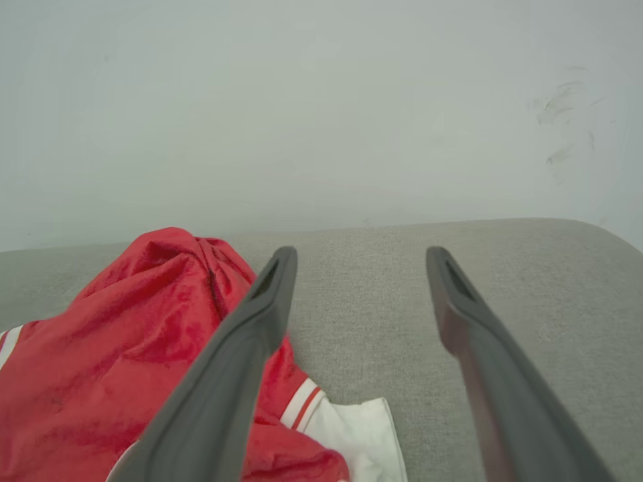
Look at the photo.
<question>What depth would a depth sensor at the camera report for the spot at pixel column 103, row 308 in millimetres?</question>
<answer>287mm</answer>
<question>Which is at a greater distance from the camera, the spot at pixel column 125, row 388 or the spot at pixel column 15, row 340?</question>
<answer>the spot at pixel column 15, row 340</answer>
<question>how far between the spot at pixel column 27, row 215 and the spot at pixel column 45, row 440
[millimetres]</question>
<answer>703mm</answer>
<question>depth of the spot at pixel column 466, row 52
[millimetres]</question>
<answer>469mm</answer>
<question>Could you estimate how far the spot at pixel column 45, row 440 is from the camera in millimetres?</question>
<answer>219mm</answer>
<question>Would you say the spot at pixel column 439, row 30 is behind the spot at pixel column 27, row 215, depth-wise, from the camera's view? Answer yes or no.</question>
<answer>no</answer>
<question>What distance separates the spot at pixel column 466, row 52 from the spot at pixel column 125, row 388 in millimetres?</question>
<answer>577mm</answer>
